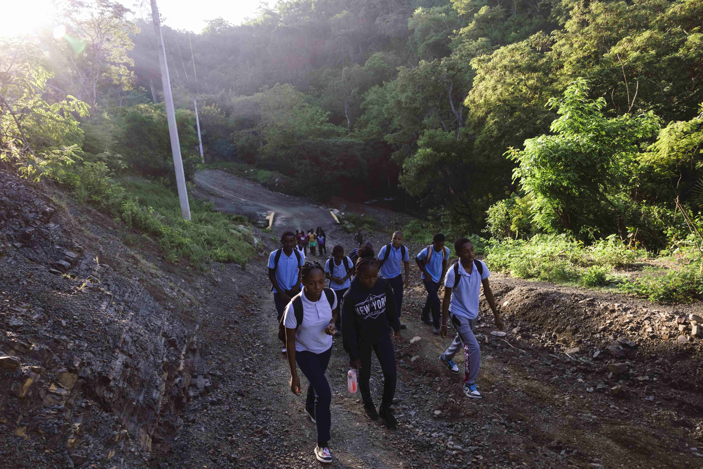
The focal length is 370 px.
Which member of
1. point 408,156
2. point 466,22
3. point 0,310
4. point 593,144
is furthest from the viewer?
point 466,22

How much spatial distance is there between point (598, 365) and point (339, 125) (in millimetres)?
38510

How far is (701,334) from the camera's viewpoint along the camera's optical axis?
453 centimetres

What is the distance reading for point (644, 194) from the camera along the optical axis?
34.5 feet

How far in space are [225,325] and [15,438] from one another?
478 cm

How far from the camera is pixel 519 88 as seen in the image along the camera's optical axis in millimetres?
16531

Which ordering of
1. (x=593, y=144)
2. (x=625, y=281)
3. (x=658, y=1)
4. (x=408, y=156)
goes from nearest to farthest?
1. (x=625, y=281)
2. (x=593, y=144)
3. (x=658, y=1)
4. (x=408, y=156)

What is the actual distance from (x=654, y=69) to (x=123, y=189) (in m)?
18.8

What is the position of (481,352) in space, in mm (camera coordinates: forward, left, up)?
(5863, -2049, -1853)

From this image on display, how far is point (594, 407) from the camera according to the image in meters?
4.19

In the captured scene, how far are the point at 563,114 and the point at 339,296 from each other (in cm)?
932

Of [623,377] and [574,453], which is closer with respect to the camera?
[574,453]

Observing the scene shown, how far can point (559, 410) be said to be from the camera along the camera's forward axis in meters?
4.20

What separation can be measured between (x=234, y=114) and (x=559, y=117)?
41.0m

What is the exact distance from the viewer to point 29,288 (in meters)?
3.83

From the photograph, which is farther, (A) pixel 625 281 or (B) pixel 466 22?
(B) pixel 466 22

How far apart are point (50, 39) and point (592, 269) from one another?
31064 mm

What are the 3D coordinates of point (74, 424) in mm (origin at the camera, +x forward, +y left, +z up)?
(2863, 2131, -1460)

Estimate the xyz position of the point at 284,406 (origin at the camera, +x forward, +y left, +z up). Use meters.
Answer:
(4.44, 0.80, -2.04)

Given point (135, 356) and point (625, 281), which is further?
point (625, 281)

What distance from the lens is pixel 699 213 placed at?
8.62 metres

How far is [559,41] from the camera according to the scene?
17.4 metres

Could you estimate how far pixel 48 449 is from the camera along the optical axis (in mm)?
2604
